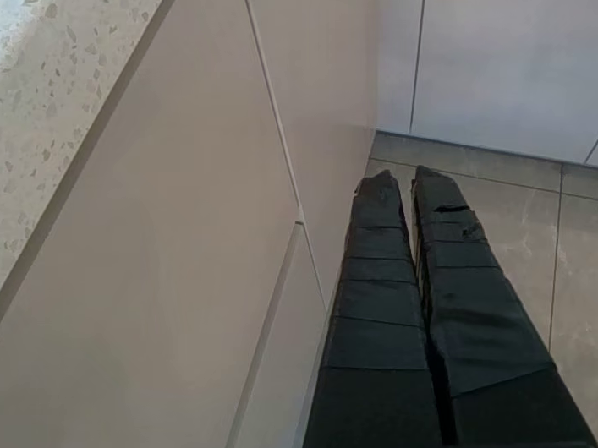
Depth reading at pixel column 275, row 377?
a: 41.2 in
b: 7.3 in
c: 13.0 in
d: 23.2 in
d
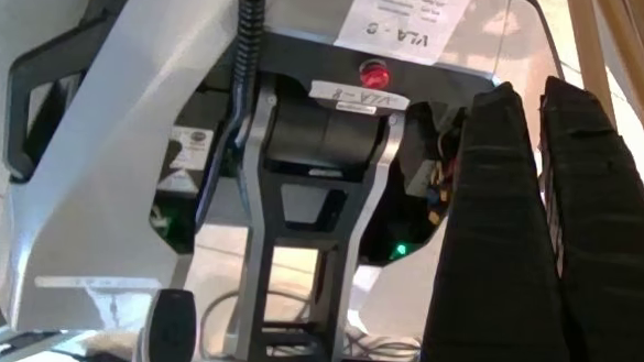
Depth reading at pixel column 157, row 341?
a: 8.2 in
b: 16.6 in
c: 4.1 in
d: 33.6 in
b
